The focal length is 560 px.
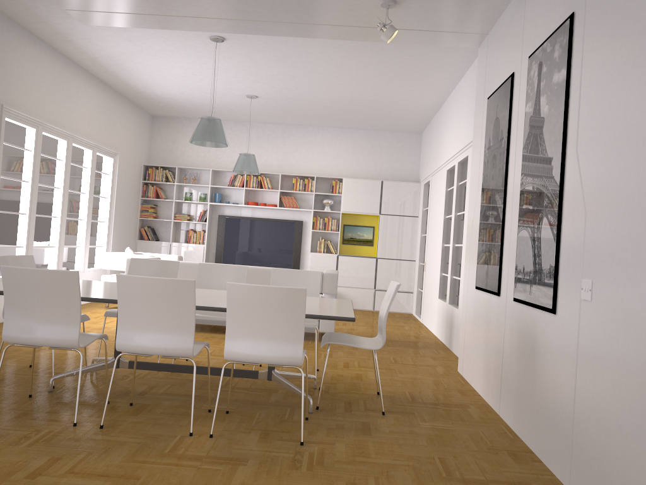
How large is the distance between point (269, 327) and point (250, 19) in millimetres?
3411

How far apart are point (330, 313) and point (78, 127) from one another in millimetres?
6000

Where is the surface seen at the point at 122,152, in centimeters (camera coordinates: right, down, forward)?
(-351, -137, 979)

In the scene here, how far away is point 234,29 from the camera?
575cm

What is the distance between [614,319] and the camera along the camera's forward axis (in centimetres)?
257

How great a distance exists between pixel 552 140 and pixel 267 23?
3.22 meters

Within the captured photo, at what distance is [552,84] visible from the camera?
353cm

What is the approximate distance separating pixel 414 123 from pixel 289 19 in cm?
520

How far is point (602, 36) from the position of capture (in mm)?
2898

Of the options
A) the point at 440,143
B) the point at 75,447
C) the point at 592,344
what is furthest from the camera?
the point at 440,143

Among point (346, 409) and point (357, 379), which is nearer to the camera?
point (346, 409)

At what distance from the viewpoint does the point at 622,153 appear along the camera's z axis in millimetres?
2605

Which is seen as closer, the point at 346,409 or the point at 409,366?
the point at 346,409

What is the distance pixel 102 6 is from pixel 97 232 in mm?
4584

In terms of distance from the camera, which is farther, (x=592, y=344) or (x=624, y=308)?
(x=592, y=344)

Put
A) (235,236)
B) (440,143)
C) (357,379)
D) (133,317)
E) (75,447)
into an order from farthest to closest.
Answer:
1. (235,236)
2. (440,143)
3. (357,379)
4. (133,317)
5. (75,447)

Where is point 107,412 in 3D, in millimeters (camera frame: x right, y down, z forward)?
(-1402, 1178, 3639)

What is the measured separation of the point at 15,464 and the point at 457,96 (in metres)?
6.60

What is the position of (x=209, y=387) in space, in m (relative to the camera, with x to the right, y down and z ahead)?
(-0.76, 1.05, 3.77)

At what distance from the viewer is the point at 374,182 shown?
10.6 m

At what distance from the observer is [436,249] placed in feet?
27.7

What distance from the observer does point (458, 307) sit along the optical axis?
6850 mm

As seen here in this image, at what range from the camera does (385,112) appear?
9537mm
